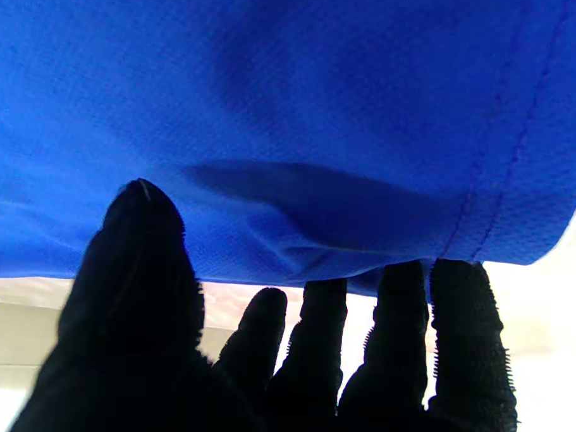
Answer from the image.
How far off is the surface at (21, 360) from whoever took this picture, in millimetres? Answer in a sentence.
From the lens, the surface at (21, 360) is about 369 mm away.
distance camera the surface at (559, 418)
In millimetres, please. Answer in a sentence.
The estimated depth of the surface at (559, 418) from the camera is 280 mm.
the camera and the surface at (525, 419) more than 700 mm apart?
No.
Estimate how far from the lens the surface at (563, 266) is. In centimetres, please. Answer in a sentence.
The depth of the surface at (563, 266) is 14.5 cm.
